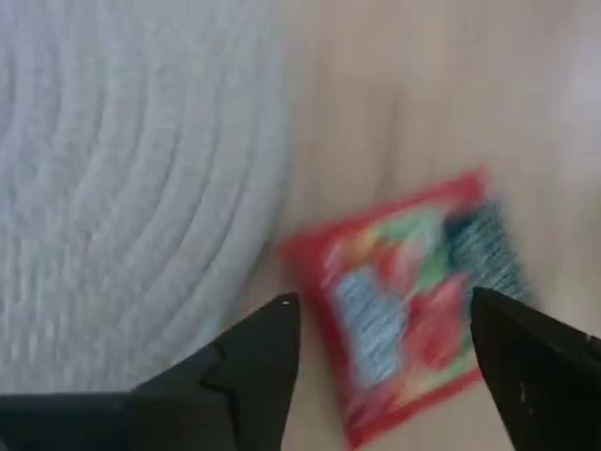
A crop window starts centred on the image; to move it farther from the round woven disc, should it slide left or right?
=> Right
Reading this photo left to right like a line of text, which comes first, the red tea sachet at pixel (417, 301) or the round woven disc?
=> The round woven disc
